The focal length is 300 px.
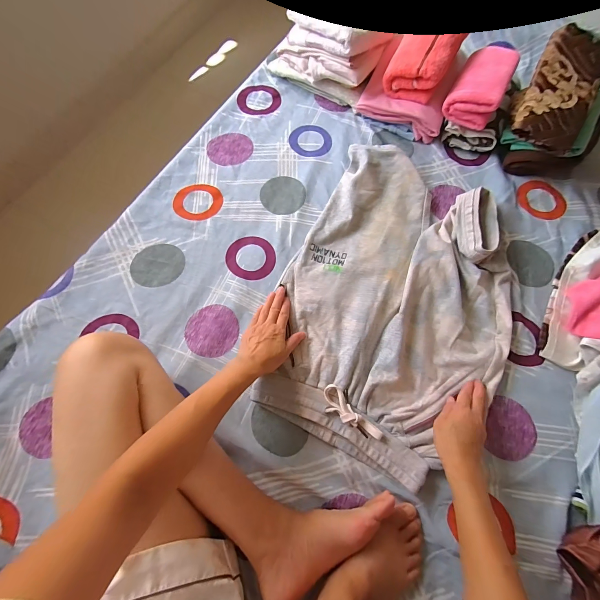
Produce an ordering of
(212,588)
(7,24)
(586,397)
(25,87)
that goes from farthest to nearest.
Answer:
1. (25,87)
2. (7,24)
3. (586,397)
4. (212,588)

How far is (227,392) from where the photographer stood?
1.237 ft

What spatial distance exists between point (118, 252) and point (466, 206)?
2.145 feet

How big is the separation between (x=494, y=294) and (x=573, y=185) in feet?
0.979

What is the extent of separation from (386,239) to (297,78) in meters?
0.435

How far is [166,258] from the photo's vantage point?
22.16 inches

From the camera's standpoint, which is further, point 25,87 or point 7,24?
point 25,87

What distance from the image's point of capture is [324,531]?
1.261 ft

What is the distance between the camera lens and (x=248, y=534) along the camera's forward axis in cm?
38.1

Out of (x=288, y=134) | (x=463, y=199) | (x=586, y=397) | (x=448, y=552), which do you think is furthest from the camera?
(x=288, y=134)

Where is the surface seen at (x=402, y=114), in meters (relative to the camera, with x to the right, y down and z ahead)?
(0.210, -0.383, 0.612)

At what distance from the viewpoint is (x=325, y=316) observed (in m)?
0.516

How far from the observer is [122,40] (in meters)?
1.147

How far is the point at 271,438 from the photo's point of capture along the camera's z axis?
0.464 m

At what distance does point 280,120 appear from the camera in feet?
2.190

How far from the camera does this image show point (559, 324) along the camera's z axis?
50.3cm

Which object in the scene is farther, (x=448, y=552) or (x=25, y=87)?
(x=25, y=87)

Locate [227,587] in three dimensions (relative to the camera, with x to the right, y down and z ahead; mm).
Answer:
(-86, 341, 353)

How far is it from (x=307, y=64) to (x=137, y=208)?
18.75 inches

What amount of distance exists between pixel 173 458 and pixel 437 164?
2.274 feet

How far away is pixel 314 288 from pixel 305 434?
23.9 centimetres

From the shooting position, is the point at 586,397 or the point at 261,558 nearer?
the point at 261,558

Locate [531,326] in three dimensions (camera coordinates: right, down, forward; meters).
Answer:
(0.402, 0.046, 0.516)
